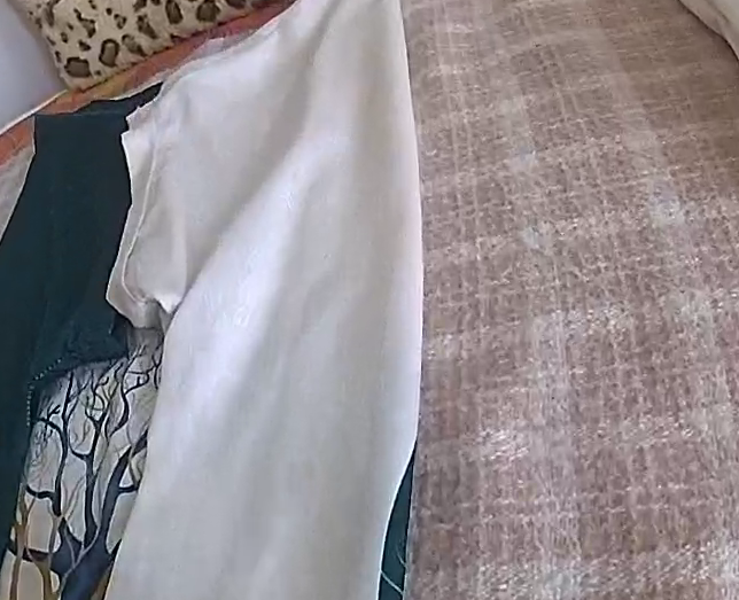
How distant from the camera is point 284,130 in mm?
344

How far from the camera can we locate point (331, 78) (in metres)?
0.354

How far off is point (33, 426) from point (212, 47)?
12.10 inches

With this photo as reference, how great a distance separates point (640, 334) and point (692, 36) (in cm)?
16.6

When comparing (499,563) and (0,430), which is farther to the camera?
(0,430)

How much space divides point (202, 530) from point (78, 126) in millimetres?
358

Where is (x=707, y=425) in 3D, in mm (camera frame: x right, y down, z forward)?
(98, 28, 184)

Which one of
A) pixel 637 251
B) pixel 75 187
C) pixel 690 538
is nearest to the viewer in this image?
pixel 690 538

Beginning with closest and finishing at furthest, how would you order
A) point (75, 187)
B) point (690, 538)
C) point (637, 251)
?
point (690, 538), point (637, 251), point (75, 187)

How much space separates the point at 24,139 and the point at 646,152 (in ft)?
1.714

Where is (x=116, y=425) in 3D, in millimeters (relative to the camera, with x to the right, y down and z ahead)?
(-96, 47, 254)

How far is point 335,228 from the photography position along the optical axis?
27.3cm

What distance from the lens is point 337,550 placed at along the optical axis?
7.16 inches

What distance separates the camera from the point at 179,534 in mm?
205

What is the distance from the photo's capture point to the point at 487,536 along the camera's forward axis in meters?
0.188

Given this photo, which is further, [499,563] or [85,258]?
[85,258]

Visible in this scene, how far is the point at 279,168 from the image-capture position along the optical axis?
0.316 metres

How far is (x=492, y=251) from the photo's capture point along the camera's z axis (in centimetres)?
25.3

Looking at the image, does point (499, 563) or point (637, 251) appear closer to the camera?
point (499, 563)

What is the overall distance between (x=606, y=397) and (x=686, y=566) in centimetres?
5.5

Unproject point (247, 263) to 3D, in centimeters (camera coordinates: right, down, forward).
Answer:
(-4.7, -1.5, 27.9)

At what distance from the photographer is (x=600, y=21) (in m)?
0.314

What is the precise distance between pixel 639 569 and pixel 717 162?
15.1 cm
